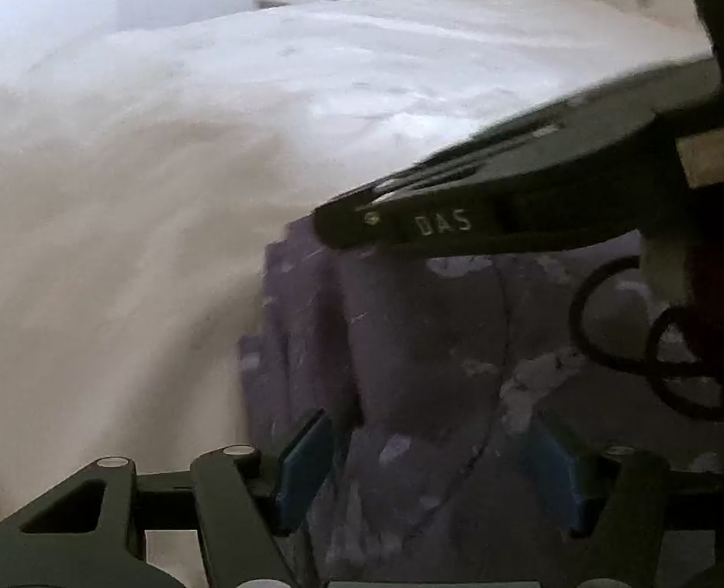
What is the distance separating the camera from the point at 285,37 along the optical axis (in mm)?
628

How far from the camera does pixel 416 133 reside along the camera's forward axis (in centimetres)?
40.4

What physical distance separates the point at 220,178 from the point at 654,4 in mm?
1288

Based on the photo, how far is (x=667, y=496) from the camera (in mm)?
77

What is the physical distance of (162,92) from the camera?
15.82 inches

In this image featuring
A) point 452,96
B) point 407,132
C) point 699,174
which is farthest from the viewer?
point 452,96

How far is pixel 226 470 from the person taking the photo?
9.4 centimetres

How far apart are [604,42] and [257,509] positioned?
1097 mm

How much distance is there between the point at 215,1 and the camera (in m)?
1.32

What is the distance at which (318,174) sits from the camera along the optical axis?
0.32 m

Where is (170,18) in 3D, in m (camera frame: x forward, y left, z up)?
(1.235, 0.479, 0.660)

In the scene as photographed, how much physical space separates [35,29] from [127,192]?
1017 millimetres

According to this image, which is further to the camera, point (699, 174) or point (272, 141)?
point (272, 141)

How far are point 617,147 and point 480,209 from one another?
0.04 metres

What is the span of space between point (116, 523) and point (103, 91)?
1.291 ft

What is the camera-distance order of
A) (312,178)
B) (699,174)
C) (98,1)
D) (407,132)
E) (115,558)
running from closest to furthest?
(115,558) → (699,174) → (312,178) → (407,132) → (98,1)

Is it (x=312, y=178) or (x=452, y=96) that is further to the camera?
(x=452, y=96)

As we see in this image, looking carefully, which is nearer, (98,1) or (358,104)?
(358,104)

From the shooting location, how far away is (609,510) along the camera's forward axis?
0.245 ft

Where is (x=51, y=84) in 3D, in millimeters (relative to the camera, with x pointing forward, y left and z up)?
(385, 247, 161)

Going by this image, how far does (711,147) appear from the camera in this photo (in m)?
0.10

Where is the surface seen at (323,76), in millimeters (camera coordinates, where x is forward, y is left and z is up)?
(495, 38, 195)

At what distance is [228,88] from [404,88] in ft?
0.54
